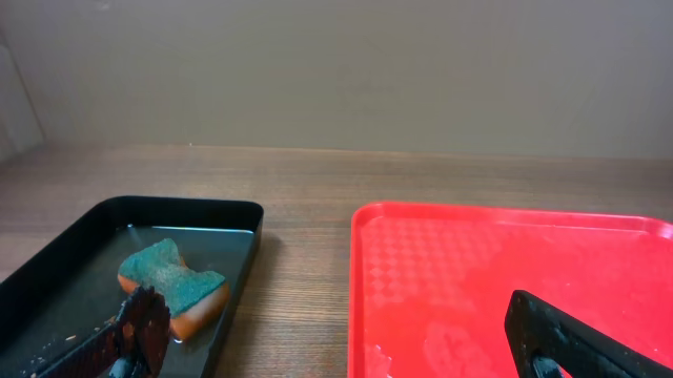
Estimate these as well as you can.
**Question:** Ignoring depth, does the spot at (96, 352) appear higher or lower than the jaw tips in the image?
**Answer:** In the image, the spot at (96, 352) appears lower than the jaw tips.

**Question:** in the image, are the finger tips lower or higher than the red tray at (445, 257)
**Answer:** The finger tips are lower in the image.

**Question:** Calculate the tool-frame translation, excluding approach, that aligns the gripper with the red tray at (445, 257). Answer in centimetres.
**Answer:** Go 11.7 centimetres to the right and 15.5 centimetres down.

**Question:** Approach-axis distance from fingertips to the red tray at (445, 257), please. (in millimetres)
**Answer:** 228 millimetres forward.

